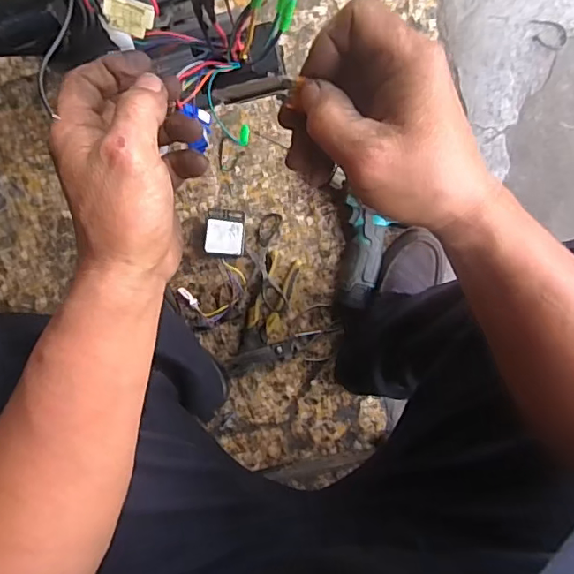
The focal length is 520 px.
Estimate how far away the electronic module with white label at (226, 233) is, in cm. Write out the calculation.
Opposite edges: (224, 209), (224, 256)
Real size ≈ 6.9 cm
Size in pixels = 256 - 209 = 47 px
Depth = focal length * real size / size in pixels = 520 * 6.9 / 47 = 76.3 cm
